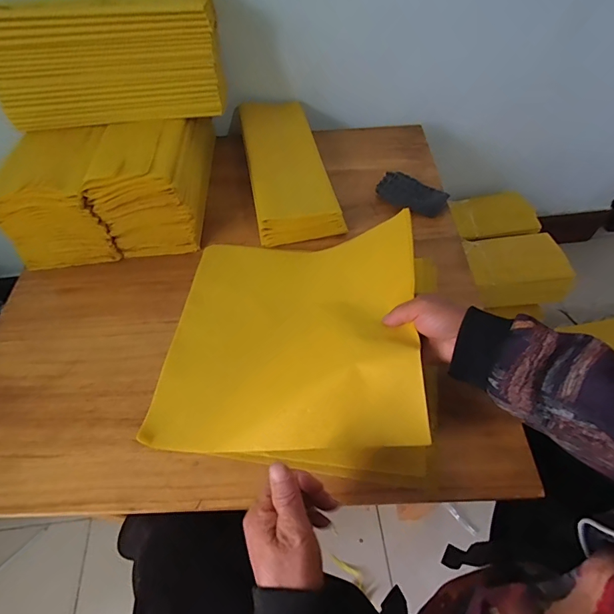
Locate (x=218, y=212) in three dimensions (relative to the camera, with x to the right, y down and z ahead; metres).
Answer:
(-0.148, -0.158, 0.662)

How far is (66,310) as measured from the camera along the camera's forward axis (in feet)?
1.807

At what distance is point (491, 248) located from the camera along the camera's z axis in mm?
844

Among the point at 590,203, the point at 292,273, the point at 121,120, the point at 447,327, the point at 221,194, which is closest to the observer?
the point at 447,327

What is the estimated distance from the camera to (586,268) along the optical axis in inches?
48.19

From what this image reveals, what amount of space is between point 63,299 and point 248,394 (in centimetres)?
31.9

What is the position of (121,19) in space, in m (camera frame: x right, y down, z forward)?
(-0.244, -0.378, 0.518)

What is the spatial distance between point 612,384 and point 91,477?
1.656ft

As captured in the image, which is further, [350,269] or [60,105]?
[60,105]

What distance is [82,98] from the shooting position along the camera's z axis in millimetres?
576

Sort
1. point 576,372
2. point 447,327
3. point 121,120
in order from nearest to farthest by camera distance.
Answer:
point 576,372
point 447,327
point 121,120

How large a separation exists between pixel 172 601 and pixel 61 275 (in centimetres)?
45.6

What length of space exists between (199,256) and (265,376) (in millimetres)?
240

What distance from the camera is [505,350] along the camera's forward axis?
1.164 ft

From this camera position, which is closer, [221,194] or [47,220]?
[47,220]

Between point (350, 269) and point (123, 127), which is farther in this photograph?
point (123, 127)

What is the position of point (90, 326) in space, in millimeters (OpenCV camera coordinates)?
(-296, 27, 539)

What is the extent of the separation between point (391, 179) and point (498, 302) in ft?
1.246

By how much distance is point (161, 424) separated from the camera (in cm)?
44.7

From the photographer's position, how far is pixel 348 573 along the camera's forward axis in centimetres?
74.1

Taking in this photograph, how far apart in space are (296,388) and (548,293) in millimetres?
633

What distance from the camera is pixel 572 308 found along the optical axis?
3.550 ft

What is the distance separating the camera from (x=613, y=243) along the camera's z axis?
1.168 metres
